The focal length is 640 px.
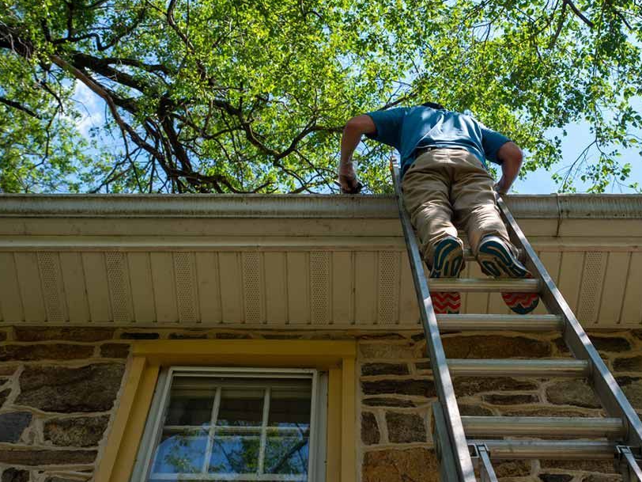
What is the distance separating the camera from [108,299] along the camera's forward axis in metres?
4.12

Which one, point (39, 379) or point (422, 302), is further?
point (39, 379)

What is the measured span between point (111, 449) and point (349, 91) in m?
7.49

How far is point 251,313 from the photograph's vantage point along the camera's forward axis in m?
4.16

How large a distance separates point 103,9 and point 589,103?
733cm

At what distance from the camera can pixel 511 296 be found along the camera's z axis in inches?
112

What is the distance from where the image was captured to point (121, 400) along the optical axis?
376cm

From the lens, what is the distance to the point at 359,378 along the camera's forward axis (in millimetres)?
3868

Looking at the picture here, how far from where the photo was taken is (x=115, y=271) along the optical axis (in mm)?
4028

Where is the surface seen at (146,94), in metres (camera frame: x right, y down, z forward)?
(-2.61, -2.19, 9.64)

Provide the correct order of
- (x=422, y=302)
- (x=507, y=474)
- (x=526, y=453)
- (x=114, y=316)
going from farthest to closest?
(x=114, y=316) → (x=507, y=474) → (x=422, y=302) → (x=526, y=453)

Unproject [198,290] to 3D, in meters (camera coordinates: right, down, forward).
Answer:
(-0.78, 0.31, 4.06)

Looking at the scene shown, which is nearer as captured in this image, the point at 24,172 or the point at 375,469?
the point at 375,469

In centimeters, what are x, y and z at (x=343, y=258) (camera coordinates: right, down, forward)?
(14, 11, 393)

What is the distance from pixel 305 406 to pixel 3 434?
170cm

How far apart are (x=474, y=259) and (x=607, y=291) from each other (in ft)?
5.17

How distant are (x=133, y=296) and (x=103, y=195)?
66 centimetres

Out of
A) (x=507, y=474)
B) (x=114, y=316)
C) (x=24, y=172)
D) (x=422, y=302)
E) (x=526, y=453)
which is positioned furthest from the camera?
(x=24, y=172)

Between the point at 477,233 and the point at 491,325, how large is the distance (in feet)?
1.81

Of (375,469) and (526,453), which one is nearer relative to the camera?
(526,453)

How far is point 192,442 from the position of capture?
143 inches

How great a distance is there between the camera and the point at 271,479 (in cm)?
343

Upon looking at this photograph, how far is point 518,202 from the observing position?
12.4ft
